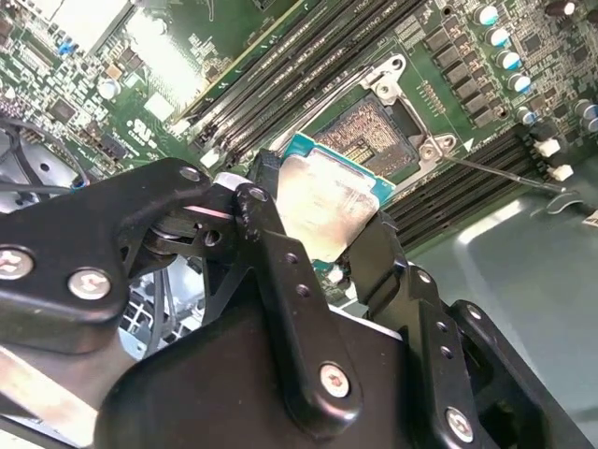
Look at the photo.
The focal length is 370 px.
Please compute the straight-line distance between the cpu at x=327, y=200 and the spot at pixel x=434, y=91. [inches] Around 4.2 inches
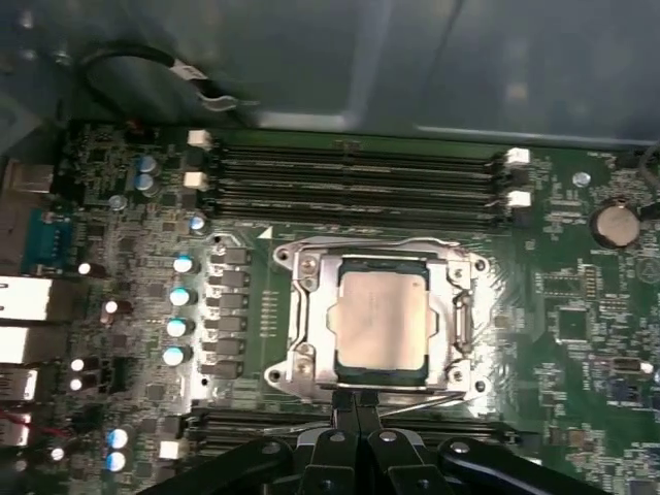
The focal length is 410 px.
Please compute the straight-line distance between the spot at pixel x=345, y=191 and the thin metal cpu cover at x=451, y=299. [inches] Around 2.8 inches
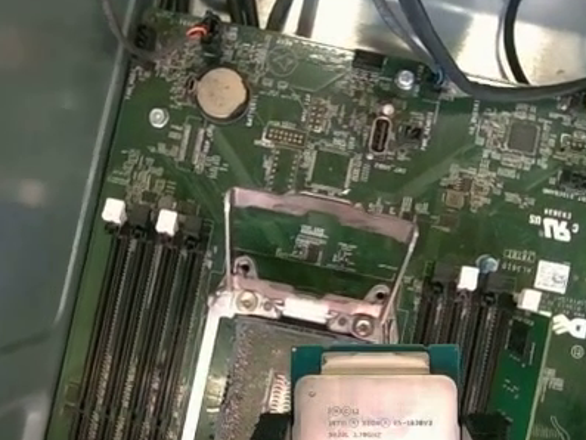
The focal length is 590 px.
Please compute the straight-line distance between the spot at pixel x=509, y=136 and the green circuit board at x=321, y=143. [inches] Around 3.0 inches
